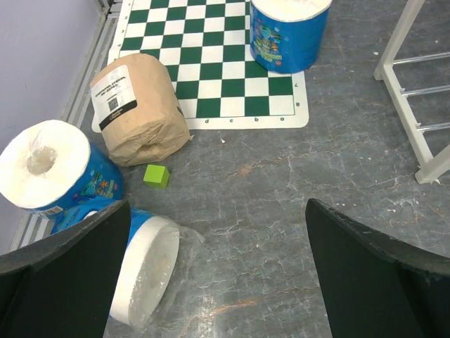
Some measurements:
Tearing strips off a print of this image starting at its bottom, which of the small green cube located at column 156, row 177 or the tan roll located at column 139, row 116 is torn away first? the small green cube
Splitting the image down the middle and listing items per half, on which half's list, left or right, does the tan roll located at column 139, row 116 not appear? right
